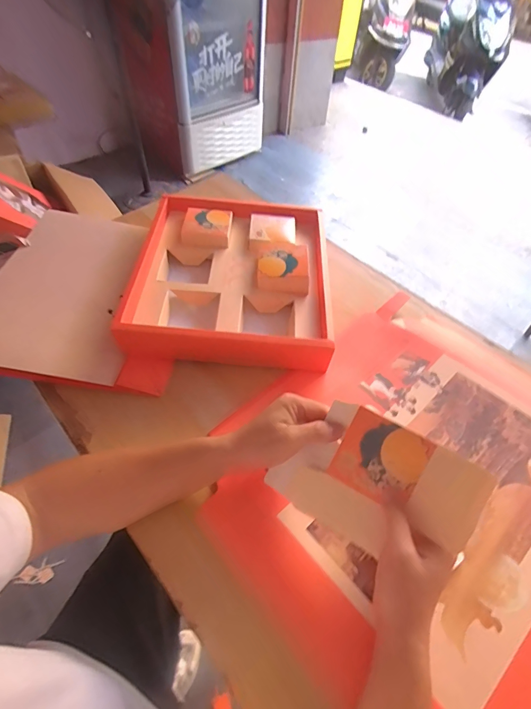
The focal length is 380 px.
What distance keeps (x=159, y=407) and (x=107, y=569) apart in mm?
315

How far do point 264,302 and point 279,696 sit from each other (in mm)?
500

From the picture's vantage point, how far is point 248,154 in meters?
2.560

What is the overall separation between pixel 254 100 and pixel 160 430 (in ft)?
8.137

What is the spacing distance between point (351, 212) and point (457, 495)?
2.154 m

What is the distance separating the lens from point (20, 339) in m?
0.649

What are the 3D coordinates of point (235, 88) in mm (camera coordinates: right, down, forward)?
(-174, -1540, 2228)

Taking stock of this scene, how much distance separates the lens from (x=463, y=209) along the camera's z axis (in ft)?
8.065

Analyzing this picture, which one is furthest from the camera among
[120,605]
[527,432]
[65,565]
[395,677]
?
[65,565]

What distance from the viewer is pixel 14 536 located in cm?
36.9

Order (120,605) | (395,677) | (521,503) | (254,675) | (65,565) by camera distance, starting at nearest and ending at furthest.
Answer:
(395,677)
(254,675)
(521,503)
(120,605)
(65,565)

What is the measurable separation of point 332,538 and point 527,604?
0.207 m

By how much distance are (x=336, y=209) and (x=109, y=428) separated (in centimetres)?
207.9

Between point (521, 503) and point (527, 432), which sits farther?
point (527, 432)

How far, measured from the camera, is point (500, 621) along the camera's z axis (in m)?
0.398

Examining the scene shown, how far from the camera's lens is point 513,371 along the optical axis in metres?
0.610

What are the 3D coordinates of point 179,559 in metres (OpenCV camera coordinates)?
(-0.098, 0.232, 0.436)

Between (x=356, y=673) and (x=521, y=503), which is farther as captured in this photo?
(x=521, y=503)

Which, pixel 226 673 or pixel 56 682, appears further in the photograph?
pixel 226 673

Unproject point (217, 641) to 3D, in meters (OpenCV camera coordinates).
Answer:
(-0.049, 0.292, 0.392)

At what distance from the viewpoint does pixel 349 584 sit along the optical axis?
1.390 feet

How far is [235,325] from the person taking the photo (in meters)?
0.608

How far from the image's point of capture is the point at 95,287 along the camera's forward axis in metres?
0.699
